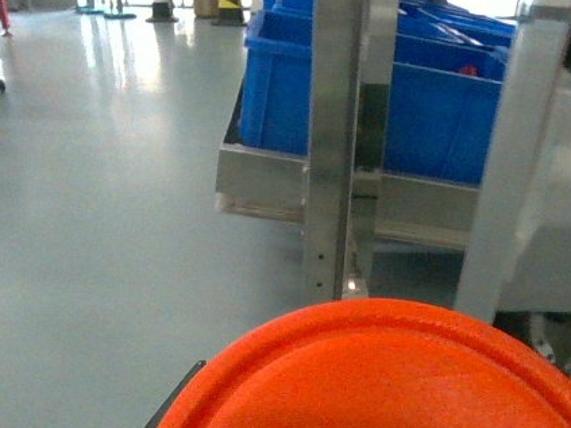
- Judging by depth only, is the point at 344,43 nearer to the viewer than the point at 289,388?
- no
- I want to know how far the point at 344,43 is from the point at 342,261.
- The distance is about 11.5 inches.
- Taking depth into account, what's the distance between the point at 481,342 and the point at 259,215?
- The distance is about 31.3 inches.
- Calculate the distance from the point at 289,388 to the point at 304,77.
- My estimate is 29.8 inches.
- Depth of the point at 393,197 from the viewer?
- The point at 393,197 sits about 32.7 inches away.
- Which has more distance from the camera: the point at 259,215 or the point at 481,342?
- The point at 259,215 lies farther out.
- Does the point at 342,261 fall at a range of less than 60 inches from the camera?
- yes
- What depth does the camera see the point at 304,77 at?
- Somewhere near 31.3 inches.
